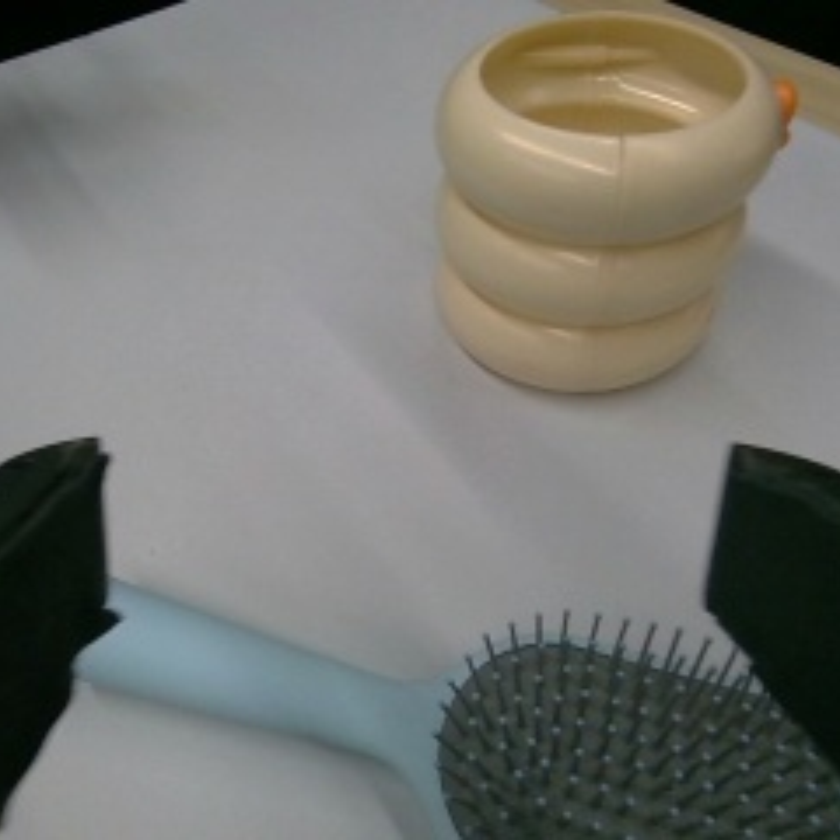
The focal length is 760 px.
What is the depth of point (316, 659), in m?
0.22
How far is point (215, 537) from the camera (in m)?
0.26
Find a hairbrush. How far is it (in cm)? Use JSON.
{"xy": [593, 733], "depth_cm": 18.1}
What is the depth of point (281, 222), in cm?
36.4
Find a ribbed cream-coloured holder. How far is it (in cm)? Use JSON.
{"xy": [617, 148], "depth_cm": 20.6}
